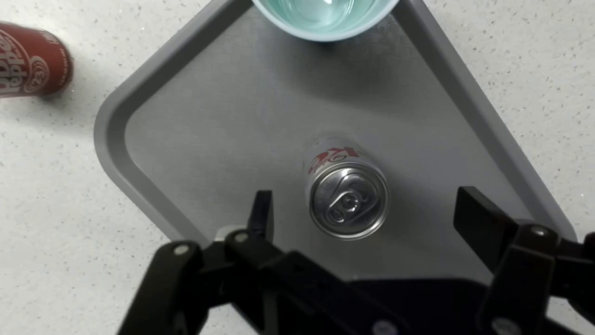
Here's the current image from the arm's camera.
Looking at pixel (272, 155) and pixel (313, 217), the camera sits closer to pixel (313, 217).
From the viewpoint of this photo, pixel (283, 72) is 30.5 cm away.
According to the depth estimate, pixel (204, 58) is 30.2 cm from the camera.
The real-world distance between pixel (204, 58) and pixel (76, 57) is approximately 11.2 cm.
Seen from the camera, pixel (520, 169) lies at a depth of 31.2 cm.
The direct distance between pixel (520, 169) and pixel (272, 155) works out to 22.9 cm.
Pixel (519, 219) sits 33.7 cm from the camera.
